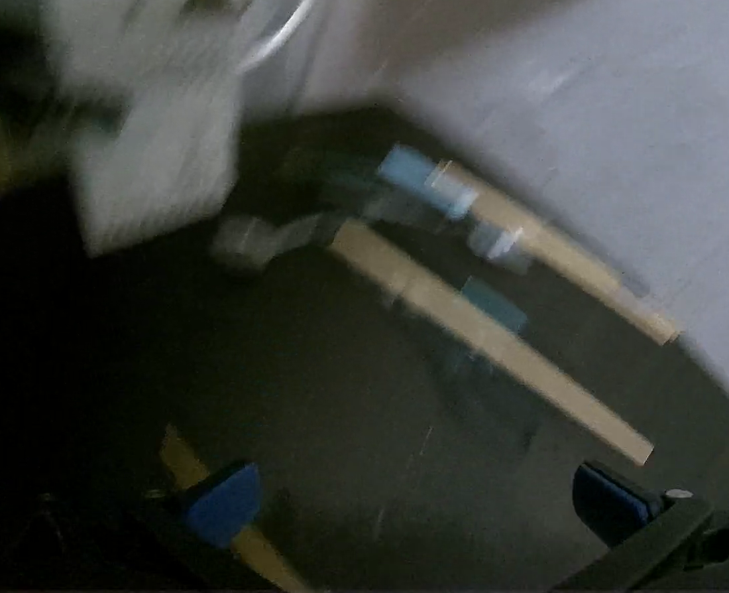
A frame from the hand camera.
Compute the depth of the pale chopstick near (490, 339) in camera coordinates. (Unit: inches) Just the number. -> 11.9
what depth is the surface at (643, 154) at
(Unit: inches) Just the number. -> 13.7
I'm checking: the surface at (368, 161) further than 30 inches from the camera? Reply YES or NO. -> NO.
From the surface at (368, 161), how far is the pale chopstick near (490, 339), in inches? Just the number. -> 7.9
I want the one farther from the camera, the surface at (341, 328) or the surface at (519, 487). -> surface at (341, 328)
Hey, which is nearer the camera, the surface at (114, 284) or the surface at (693, 338)? -> surface at (114, 284)
Guess how far the surface at (449, 494) is from the lens. (Unit: inches) Just the number. -> 8.9
